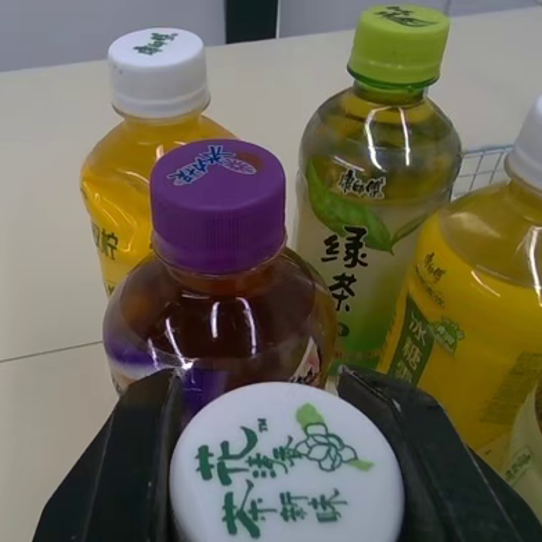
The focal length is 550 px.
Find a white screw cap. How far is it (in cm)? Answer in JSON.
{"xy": [288, 487], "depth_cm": 6.8}
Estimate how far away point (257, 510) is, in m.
0.07
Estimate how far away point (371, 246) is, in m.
0.21
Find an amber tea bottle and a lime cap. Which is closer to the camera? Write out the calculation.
Amber tea bottle: at (223, 307), depth ≈ 12.5 cm
Lime cap: at (398, 47), depth ≈ 17.1 cm
Depths: 12.5 < 17.1
Closer: amber tea bottle
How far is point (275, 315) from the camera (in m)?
0.13
